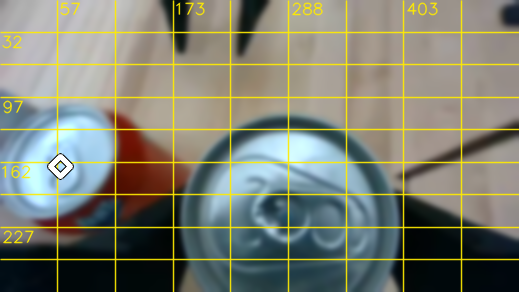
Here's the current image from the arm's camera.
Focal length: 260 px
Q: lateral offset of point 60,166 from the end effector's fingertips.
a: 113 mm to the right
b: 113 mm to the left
b

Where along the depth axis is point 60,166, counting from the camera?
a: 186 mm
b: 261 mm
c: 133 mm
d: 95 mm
c

